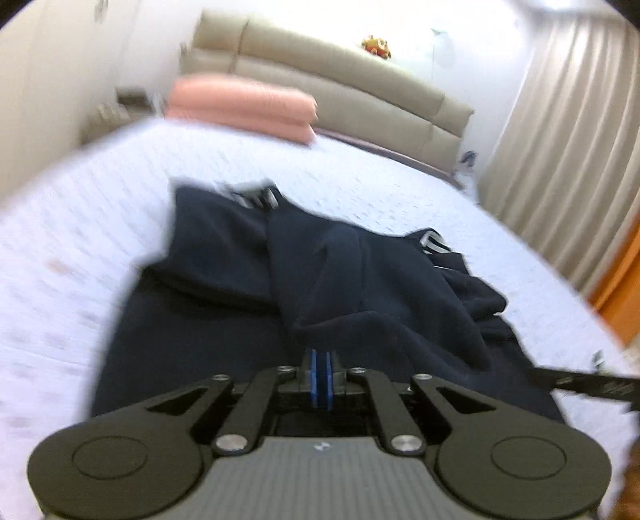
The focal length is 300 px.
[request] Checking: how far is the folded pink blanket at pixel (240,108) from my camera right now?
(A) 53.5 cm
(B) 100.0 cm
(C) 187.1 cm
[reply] (B) 100.0 cm
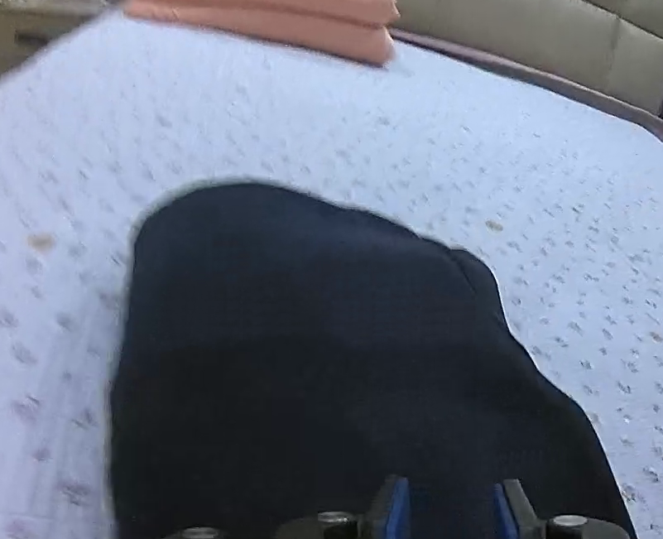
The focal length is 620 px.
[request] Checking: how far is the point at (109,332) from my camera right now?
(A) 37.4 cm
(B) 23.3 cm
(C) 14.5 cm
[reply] (A) 37.4 cm
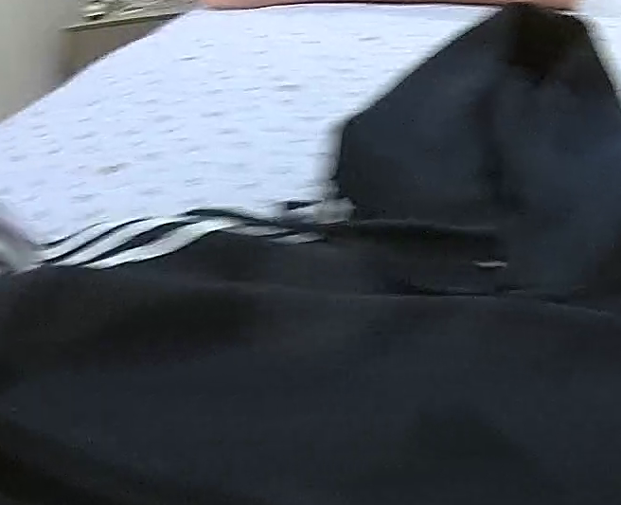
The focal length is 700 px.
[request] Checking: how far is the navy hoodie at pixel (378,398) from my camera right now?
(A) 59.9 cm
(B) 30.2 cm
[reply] (B) 30.2 cm
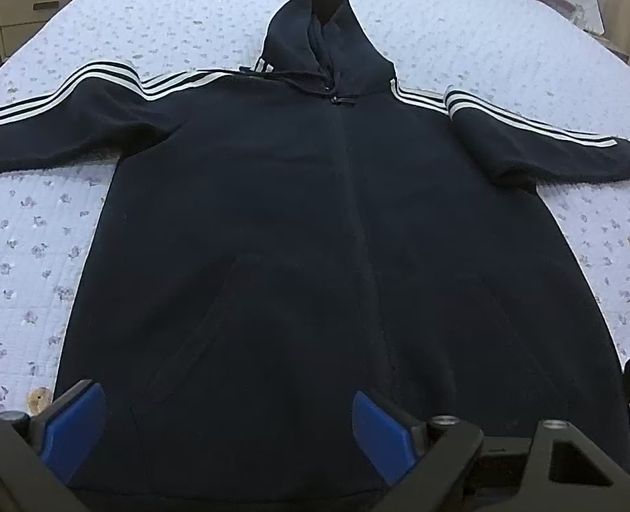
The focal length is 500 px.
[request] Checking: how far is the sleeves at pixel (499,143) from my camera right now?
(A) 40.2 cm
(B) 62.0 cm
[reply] (B) 62.0 cm
